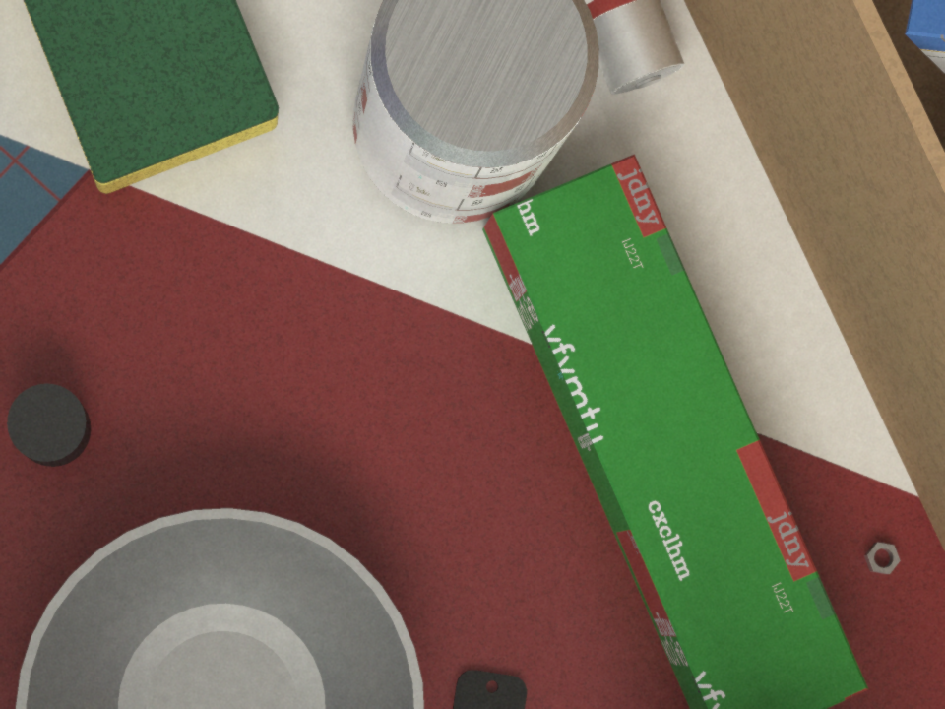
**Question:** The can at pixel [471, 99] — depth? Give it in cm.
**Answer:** 77.4 cm.

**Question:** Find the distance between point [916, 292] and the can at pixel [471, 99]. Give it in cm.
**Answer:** 14.4 cm.

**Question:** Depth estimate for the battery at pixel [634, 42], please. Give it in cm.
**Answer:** 87.8 cm.

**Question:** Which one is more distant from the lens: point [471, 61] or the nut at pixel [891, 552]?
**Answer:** The nut at pixel [891, 552].

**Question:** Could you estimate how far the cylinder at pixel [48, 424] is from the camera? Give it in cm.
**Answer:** 84.7 cm.

